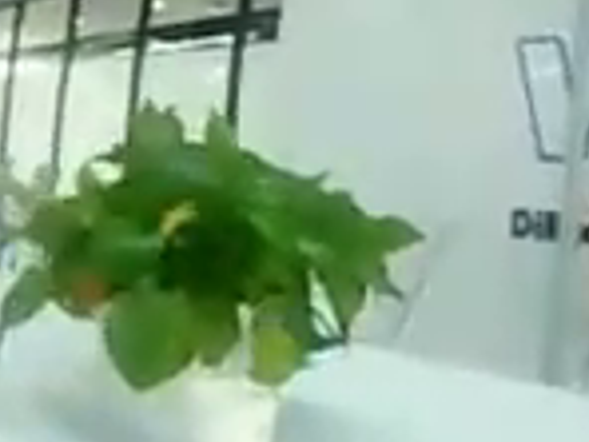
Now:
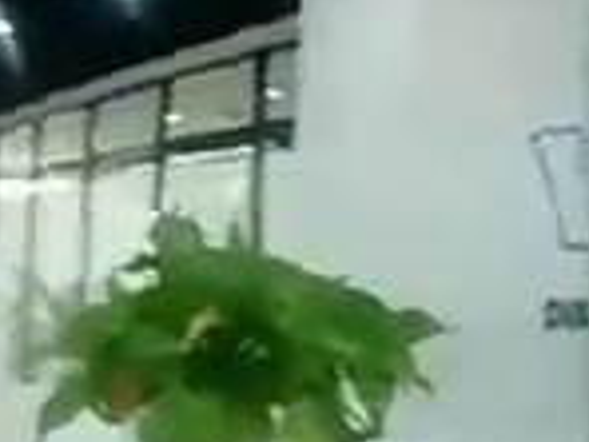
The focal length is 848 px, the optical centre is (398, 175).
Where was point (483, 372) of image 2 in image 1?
[446, 275]
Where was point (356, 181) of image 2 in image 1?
[337, 76]
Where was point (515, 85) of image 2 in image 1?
out of view
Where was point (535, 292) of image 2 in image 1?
[505, 200]
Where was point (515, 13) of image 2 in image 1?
out of view
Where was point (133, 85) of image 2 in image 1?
out of view
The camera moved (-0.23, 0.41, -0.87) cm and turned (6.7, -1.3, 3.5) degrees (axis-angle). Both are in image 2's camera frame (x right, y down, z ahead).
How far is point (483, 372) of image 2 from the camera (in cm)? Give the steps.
Same point in image 1: (446, 275)
Lens distortion: small
With the camera's turn undone = (446, 275) rotated by (-6.7, 1.3, -3.5) degrees = (476, 374)
Disparity in x = 476 − 483 = -7 px, too small to triangulate
Depth ≈ 303.5 cm
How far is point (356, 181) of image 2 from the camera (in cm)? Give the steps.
Same point in image 1: (337, 76)
Lens distortion: small
With the camera's turn undone = (337, 76) rotated by (-6.7, 1.3, -3.5) degrees = (354, 179)
Disparity in x = 354 − 356 = -2 px, too small to triangulate
Depth ≈ 338.0 cm
